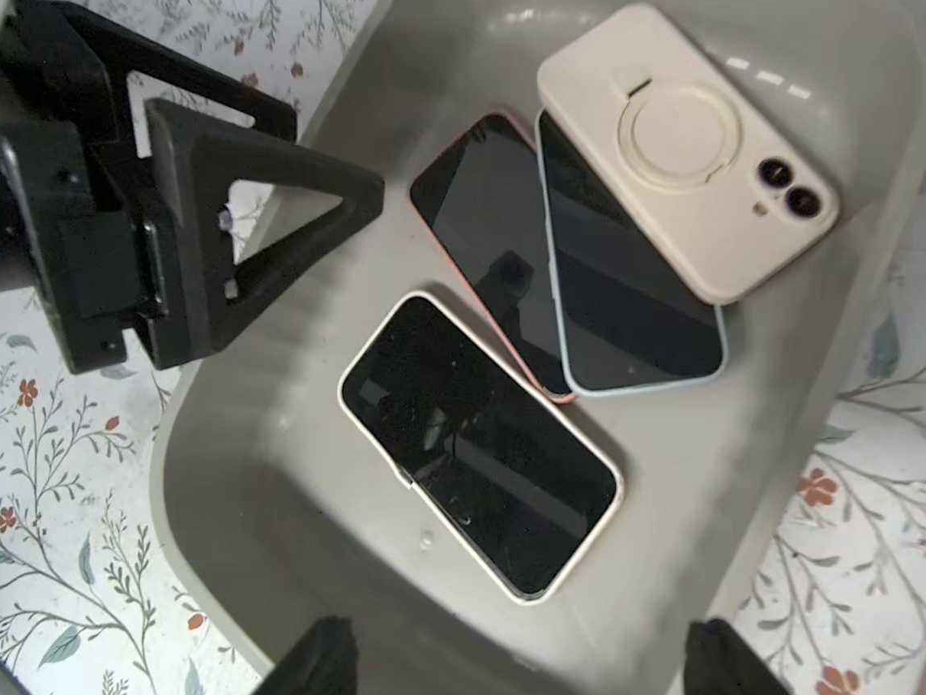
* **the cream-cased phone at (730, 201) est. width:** 7.7cm
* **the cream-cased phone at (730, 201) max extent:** 14.9cm
